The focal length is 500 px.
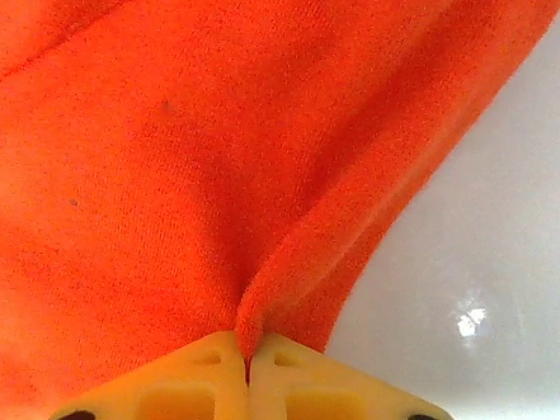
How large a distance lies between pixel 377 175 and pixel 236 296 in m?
0.03

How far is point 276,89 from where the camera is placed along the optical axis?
0.08 metres

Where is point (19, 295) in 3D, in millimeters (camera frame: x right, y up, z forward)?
(-51, -17, 94)

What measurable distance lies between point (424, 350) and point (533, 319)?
0.02m

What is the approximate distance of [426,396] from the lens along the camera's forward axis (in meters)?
0.10

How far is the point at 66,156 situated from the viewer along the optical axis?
0.09m

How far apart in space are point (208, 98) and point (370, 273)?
4.4cm

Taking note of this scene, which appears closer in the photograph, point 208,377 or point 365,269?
point 208,377

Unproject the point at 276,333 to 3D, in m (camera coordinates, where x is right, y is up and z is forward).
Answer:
(-0.001, -0.022, 0.093)

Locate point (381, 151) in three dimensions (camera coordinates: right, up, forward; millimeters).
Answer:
(17, 10, 86)

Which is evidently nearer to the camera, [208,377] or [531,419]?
[208,377]

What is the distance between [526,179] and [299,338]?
0.05m

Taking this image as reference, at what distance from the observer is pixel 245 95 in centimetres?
8.4

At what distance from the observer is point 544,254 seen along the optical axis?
3.67 inches

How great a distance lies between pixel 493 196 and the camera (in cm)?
9.1

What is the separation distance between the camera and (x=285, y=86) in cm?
8.4

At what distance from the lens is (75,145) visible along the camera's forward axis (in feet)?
0.28

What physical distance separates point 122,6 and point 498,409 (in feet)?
0.34

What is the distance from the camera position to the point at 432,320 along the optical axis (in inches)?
3.83
